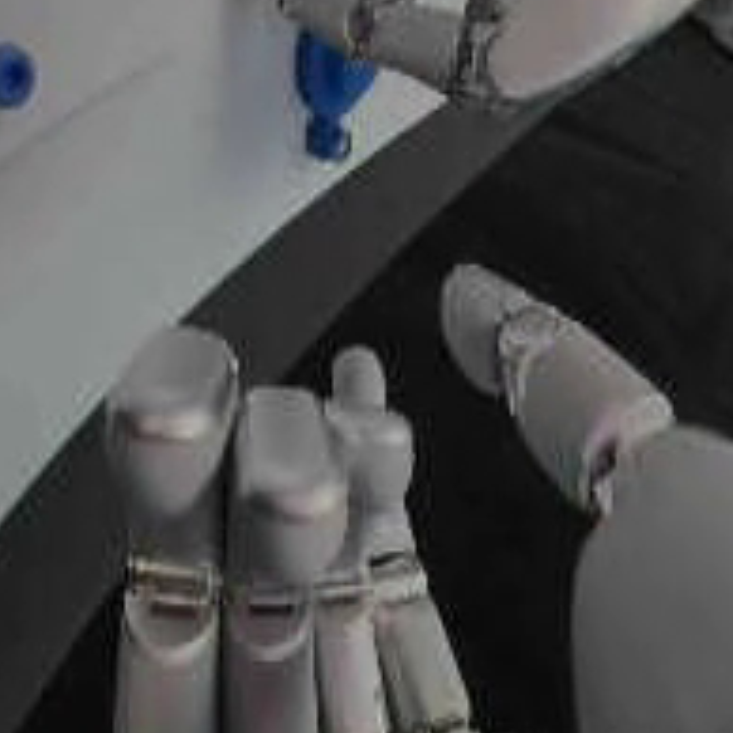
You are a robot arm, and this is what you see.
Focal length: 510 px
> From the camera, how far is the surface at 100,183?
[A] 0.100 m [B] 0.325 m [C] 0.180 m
[C]
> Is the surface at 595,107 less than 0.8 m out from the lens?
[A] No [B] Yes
[A]
